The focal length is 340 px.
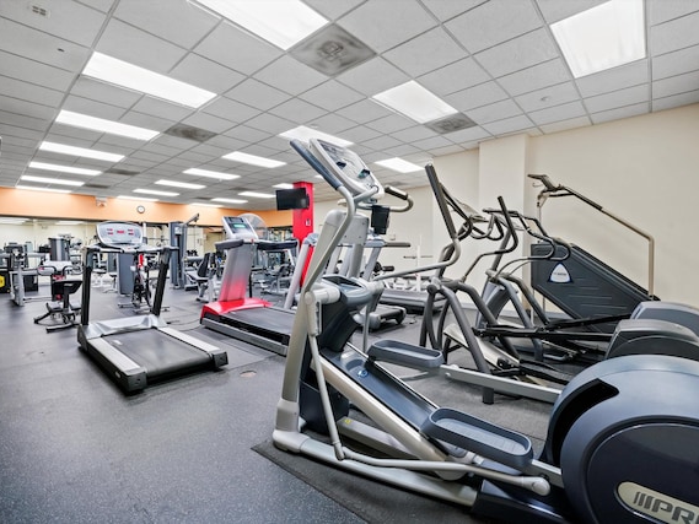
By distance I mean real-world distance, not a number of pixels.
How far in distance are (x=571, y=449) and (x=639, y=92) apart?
187 inches

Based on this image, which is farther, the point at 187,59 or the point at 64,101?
the point at 64,101

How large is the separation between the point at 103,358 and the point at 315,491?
2249 mm

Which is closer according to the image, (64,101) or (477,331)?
(477,331)

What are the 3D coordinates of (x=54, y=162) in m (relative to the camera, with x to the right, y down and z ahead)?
(-5.76, -1.94, 6.53)

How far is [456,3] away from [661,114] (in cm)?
385

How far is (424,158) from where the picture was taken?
6.89 m

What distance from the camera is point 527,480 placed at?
1.12m

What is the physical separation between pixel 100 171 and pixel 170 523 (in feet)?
26.9

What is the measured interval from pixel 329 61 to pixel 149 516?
3.64 metres

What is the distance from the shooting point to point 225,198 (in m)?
11.1

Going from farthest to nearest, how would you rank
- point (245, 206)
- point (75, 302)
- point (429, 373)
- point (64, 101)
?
point (245, 206) > point (75, 302) > point (64, 101) > point (429, 373)

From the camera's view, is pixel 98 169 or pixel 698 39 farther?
pixel 98 169

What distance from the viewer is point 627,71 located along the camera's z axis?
11.6ft

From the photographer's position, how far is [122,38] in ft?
9.49

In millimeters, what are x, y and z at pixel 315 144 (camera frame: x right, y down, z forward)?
(-149, -508, 1452)

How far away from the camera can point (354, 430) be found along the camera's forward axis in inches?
63.9

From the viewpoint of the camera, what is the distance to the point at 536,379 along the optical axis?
7.31ft

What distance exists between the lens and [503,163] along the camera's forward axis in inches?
220

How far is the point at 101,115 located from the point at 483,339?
5.42m

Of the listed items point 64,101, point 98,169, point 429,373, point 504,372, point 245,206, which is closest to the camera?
point 429,373

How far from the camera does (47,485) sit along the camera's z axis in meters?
1.44

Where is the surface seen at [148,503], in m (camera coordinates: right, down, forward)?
(-0.80, 0.97, 1.34)
